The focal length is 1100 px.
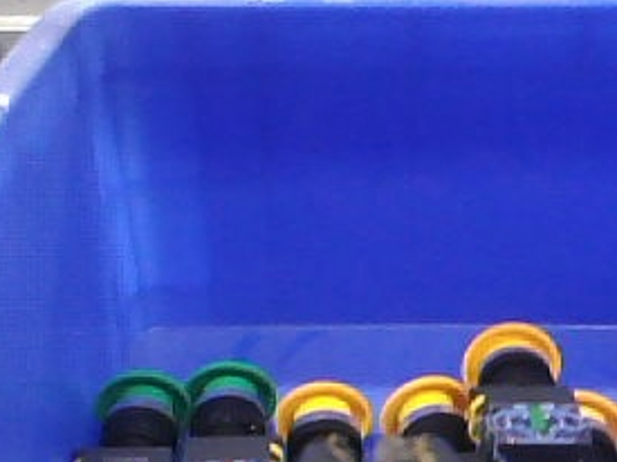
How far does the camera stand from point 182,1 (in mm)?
455

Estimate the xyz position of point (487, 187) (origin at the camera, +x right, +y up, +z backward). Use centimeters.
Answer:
(8.0, 2.0, -48.9)

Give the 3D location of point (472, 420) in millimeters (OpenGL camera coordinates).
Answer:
(61, -70, -403)

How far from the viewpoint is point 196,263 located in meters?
0.512

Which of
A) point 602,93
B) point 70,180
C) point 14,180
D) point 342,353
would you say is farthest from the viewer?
point 342,353

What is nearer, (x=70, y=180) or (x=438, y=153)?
(x=70, y=180)

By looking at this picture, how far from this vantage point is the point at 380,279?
0.515 meters

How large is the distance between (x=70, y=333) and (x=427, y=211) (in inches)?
6.66

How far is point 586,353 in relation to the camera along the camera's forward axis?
1.652 ft

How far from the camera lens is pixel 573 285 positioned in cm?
51.2

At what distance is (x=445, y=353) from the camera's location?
503mm

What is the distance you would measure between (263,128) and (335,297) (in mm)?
92

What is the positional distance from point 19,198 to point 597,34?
0.241 m

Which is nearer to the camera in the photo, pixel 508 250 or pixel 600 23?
pixel 600 23

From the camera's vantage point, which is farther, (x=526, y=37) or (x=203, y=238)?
(x=203, y=238)

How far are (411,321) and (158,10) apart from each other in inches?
7.36

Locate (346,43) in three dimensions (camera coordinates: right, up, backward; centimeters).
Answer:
(1.6, 7.8, -45.9)

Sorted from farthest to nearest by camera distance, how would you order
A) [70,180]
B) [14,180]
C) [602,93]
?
[602,93]
[70,180]
[14,180]

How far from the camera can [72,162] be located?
43.2 centimetres

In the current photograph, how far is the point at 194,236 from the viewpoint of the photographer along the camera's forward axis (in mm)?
505

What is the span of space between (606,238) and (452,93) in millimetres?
104

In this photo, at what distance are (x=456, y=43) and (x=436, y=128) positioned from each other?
39 millimetres

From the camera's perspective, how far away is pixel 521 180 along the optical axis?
48.7 cm
